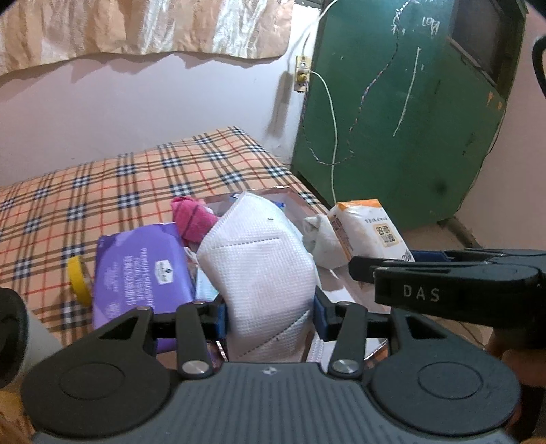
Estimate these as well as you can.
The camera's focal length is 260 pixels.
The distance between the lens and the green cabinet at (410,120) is 24.4 in.
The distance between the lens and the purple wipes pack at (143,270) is 8.2 in.
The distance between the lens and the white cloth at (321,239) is 12.4 in.
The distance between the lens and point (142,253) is 8.8 in.
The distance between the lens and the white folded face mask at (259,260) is 5.1 in.
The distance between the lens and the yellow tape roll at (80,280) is 8.1 in.
